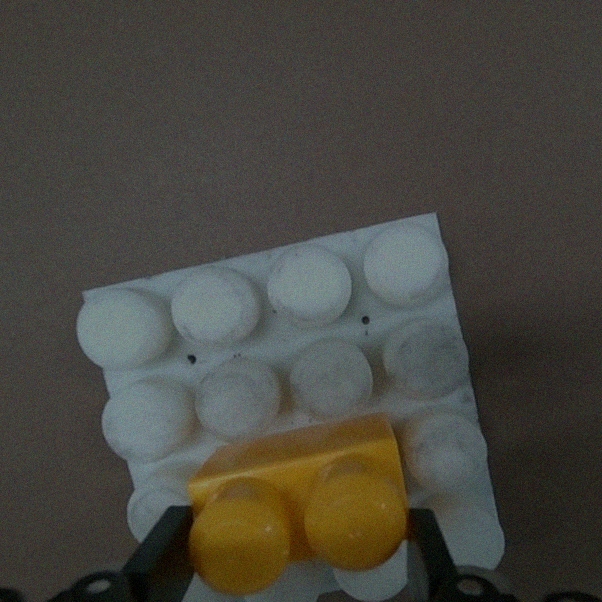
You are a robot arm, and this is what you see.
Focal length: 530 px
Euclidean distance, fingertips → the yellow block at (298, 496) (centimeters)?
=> The yellow block at (298, 496) is located 1.9 centimetres from the end effector's fingertips.
